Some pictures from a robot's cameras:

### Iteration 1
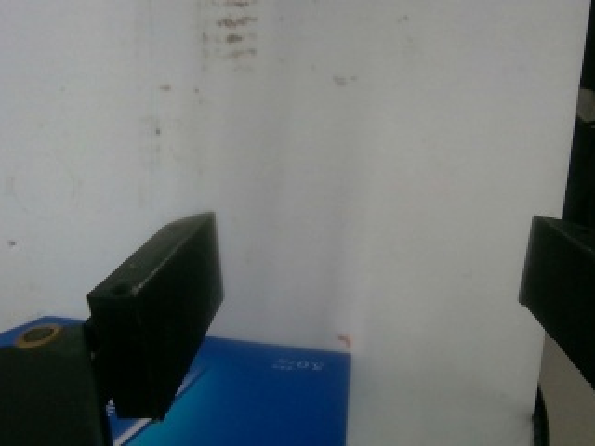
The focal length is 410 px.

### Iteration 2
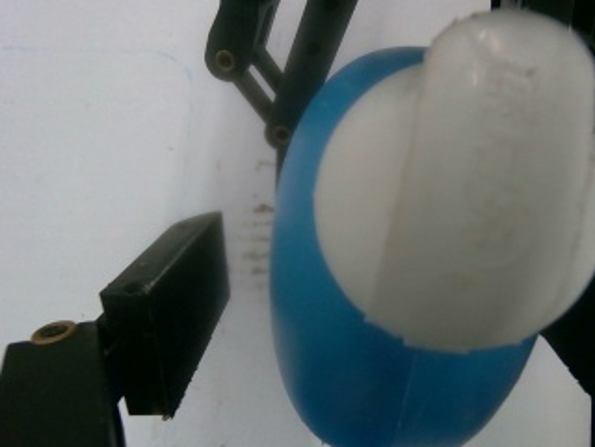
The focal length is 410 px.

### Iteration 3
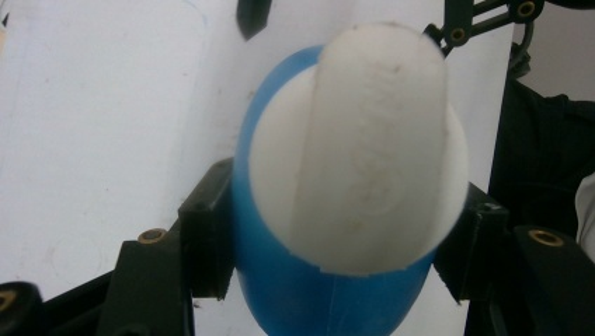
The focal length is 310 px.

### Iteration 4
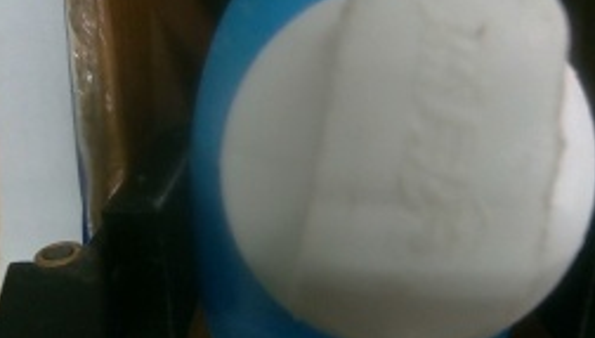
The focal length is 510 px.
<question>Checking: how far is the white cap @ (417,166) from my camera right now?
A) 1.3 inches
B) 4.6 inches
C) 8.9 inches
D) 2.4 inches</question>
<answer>D) 2.4 inches</answer>
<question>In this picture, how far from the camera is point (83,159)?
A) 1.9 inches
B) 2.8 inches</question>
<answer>B) 2.8 inches</answer>
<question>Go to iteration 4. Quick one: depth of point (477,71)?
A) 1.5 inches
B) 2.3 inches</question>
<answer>B) 2.3 inches</answer>
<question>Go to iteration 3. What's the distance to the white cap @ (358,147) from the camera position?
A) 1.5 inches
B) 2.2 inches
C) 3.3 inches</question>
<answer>B) 2.2 inches</answer>
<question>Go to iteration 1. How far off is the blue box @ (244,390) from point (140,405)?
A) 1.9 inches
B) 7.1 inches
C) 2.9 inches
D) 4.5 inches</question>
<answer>B) 7.1 inches</answer>
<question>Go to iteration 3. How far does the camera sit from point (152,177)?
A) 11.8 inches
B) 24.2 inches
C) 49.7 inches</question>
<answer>A) 11.8 inches</answer>
